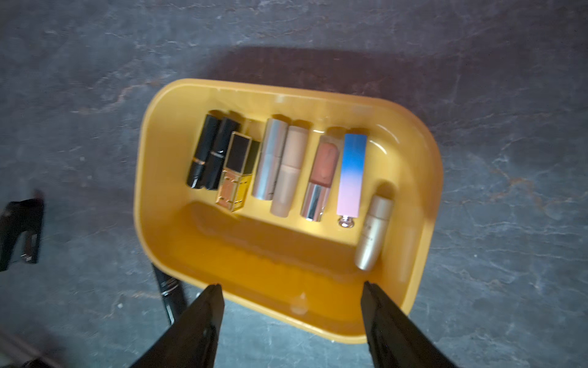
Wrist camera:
the small gold lipstick at (371, 232) distance along gripper axis:
8.4cm.
the small gold lipstick at (371, 232) left/right of gripper:
Right.
